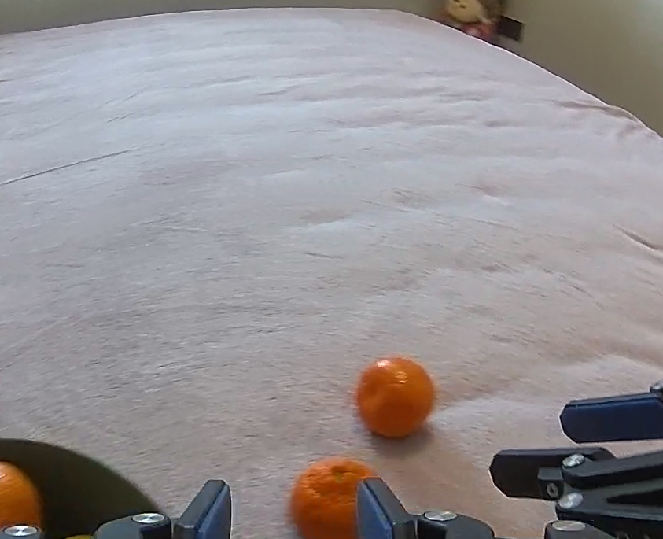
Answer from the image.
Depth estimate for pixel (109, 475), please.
217 millimeters
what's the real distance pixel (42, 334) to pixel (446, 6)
2470 millimeters
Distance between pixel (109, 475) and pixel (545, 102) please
992 millimeters
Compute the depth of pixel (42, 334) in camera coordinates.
388 millimeters
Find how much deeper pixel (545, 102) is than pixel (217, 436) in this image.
663 millimeters
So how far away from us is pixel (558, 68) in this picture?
2169 millimeters
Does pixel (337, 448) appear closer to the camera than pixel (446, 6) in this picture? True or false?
true
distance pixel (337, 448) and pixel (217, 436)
71 millimeters
